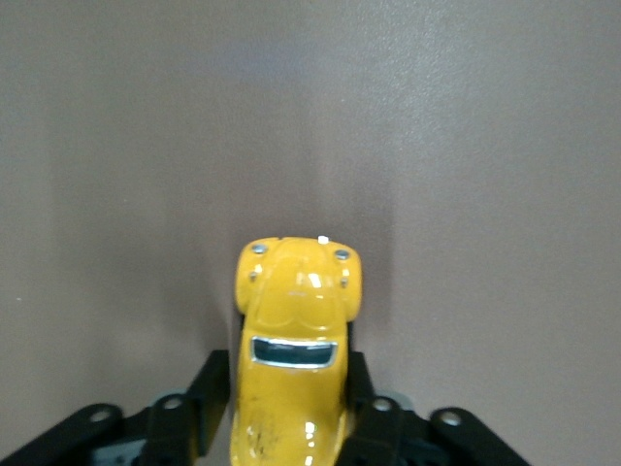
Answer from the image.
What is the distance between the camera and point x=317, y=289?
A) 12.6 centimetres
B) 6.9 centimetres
A
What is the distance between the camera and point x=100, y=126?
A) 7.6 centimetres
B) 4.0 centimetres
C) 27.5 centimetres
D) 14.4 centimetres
D
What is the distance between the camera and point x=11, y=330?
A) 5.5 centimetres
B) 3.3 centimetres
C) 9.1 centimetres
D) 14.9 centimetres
D
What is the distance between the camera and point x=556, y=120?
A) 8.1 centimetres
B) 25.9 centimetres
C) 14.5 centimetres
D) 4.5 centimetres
C
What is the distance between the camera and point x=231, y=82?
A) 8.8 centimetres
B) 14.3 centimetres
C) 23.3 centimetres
B
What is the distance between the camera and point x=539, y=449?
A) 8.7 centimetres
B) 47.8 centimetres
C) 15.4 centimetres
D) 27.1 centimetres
C
